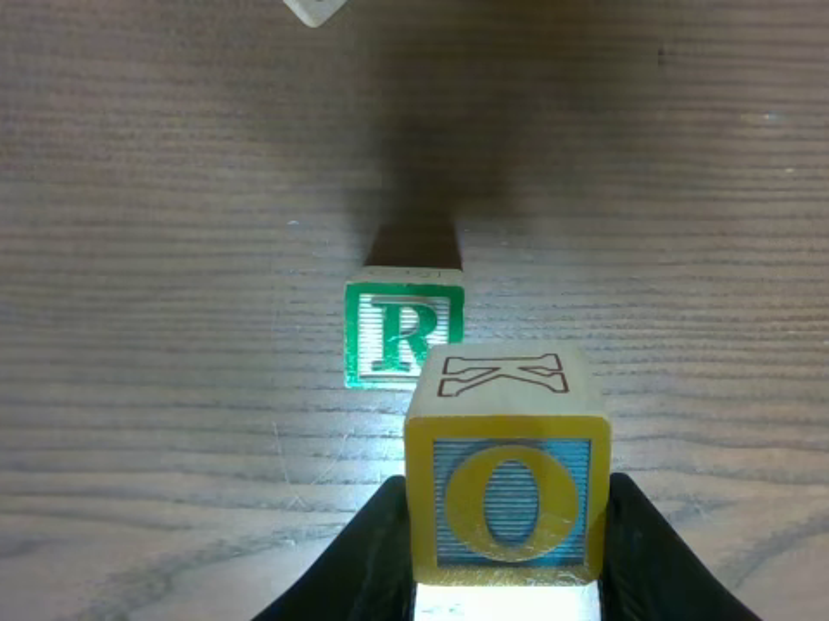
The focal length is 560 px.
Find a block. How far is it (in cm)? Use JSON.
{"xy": [505, 425], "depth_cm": 7.9}
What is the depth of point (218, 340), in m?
0.167
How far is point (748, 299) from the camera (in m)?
0.179
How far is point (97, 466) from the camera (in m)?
0.172
